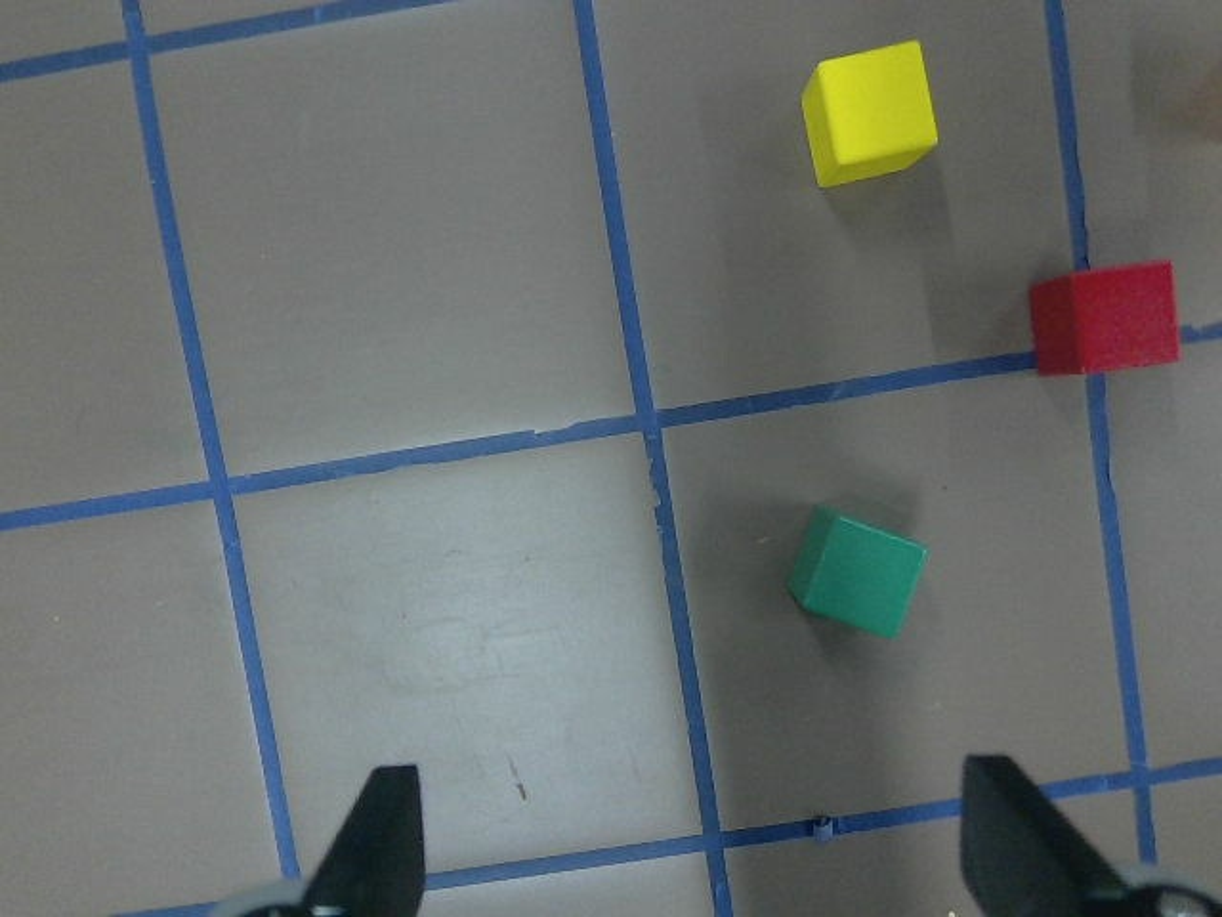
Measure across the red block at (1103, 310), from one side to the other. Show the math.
Physical span ≈ 4.8 cm
Edges: (1099, 271), (1111, 369)
Span in pixels = √((1111 - 1099)² + (369 - 271)²) = 99 px
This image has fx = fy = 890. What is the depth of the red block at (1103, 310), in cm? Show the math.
Distance from the camera = focal length · physical span / span in pixels = 890 · 4.8 / 99 = 43.2 cm
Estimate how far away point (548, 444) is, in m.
0.48
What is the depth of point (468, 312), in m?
0.48
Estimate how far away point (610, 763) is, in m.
0.50
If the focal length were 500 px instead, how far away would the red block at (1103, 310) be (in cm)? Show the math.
Distance from the camera = focal length · physical span / span in pixels = 500 · 4.8 / 99 = 24.2 cm
